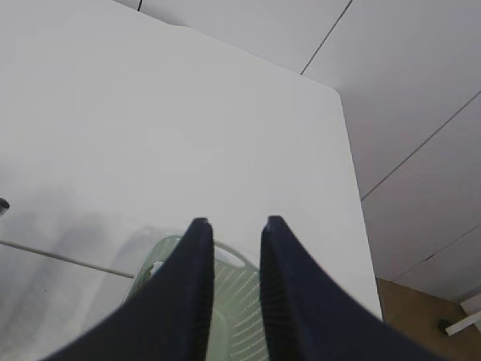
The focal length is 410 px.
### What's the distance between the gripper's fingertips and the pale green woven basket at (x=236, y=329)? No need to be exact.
Around 0.42 meters

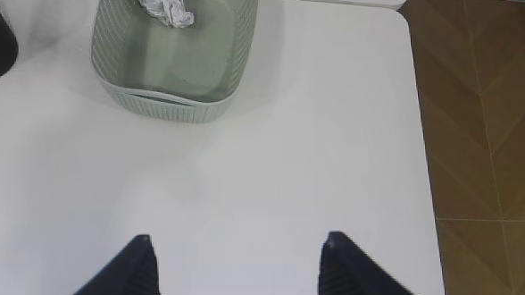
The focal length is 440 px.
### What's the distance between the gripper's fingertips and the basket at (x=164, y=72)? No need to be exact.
Around 0.43 meters

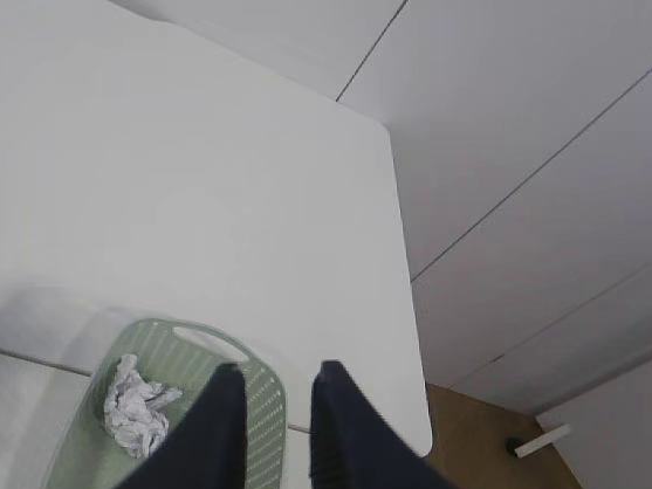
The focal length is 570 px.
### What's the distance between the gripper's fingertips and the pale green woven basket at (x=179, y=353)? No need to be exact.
Around 0.38 meters

